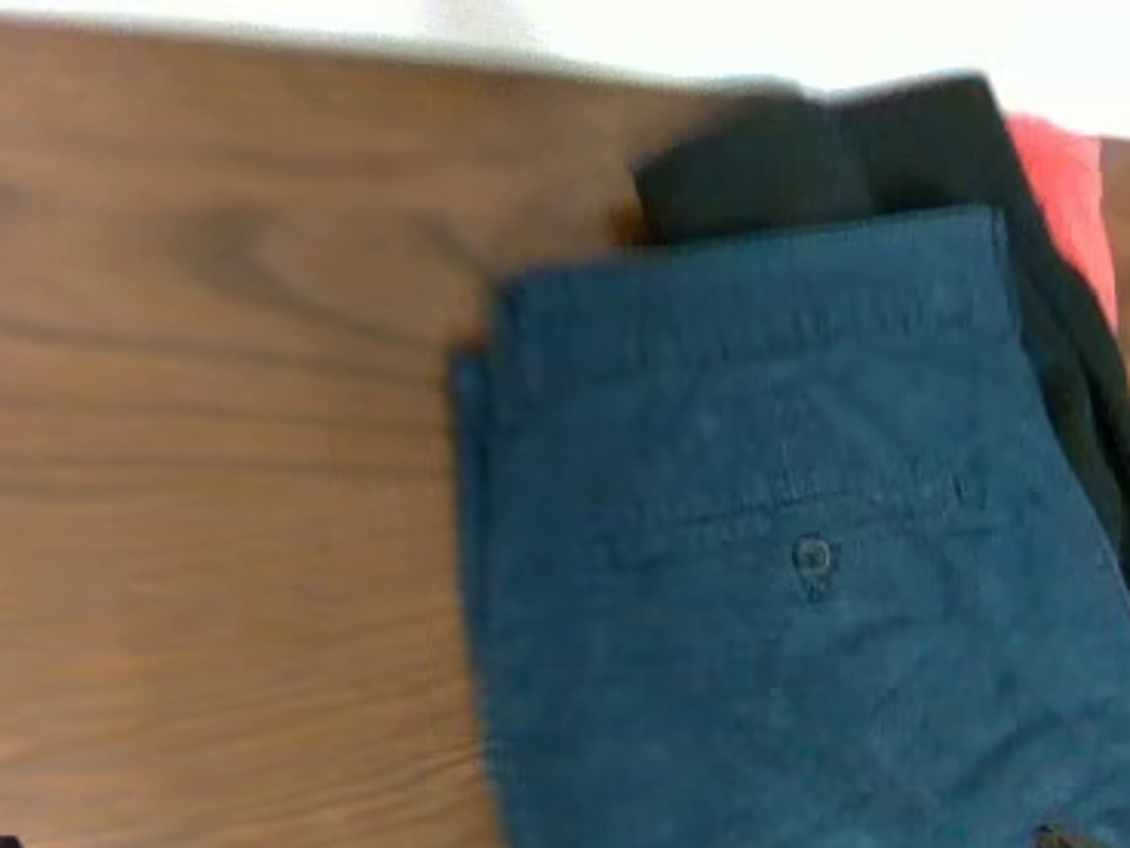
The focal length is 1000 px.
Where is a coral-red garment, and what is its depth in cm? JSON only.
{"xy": [1060, 155], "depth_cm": 41.5}
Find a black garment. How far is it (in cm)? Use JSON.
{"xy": [898, 152], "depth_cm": 37.8}
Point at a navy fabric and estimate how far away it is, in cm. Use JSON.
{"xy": [815, 655], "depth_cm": 34.5}
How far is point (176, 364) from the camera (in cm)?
30.6
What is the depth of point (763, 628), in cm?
34.1
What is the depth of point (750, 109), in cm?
35.8
